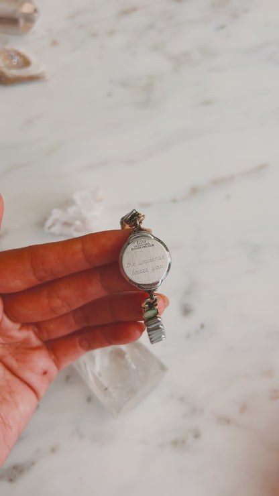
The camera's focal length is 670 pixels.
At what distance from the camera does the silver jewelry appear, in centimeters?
28.8

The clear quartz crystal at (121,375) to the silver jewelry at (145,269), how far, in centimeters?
8.1

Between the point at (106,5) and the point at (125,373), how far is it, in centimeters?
23.8

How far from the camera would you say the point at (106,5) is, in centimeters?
43.3

